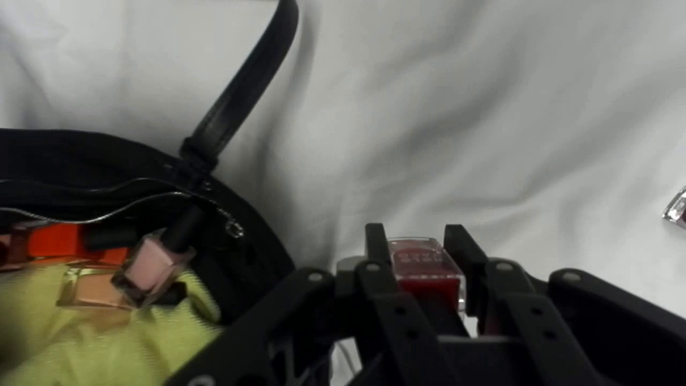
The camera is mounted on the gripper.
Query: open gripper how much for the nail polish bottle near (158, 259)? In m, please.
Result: 0.031
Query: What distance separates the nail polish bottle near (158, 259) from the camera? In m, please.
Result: 0.240
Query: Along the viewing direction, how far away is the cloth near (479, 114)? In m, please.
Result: 0.266
